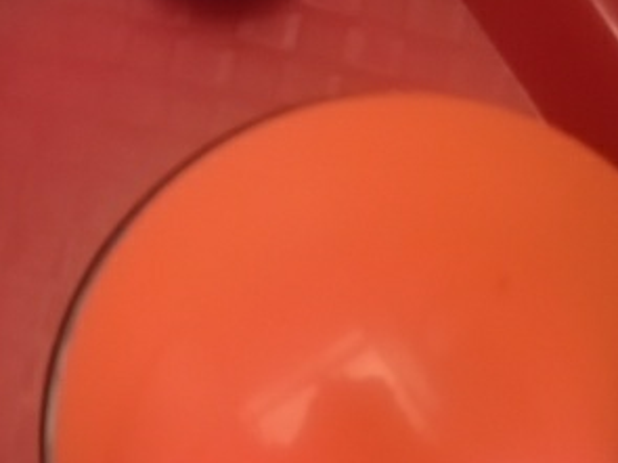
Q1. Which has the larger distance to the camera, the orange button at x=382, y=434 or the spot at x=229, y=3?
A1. the spot at x=229, y=3

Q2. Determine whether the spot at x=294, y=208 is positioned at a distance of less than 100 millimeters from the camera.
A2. yes

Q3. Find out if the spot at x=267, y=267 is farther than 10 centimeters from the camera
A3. no

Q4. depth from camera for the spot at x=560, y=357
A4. about 6.4 centimeters

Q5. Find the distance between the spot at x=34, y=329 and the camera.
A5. about 10.1 centimeters

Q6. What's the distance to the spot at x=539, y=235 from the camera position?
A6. about 6.7 centimeters

